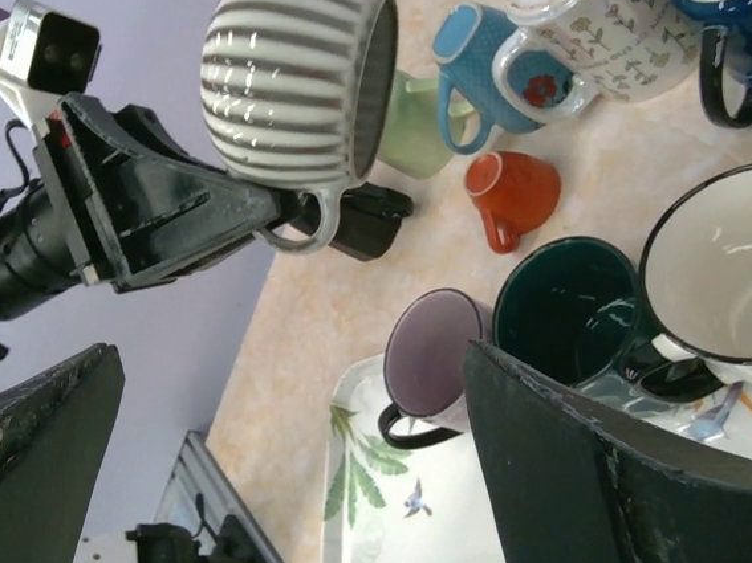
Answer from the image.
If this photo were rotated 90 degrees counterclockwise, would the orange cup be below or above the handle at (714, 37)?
below
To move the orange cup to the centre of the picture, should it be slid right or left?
left
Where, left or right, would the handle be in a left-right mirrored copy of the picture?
left
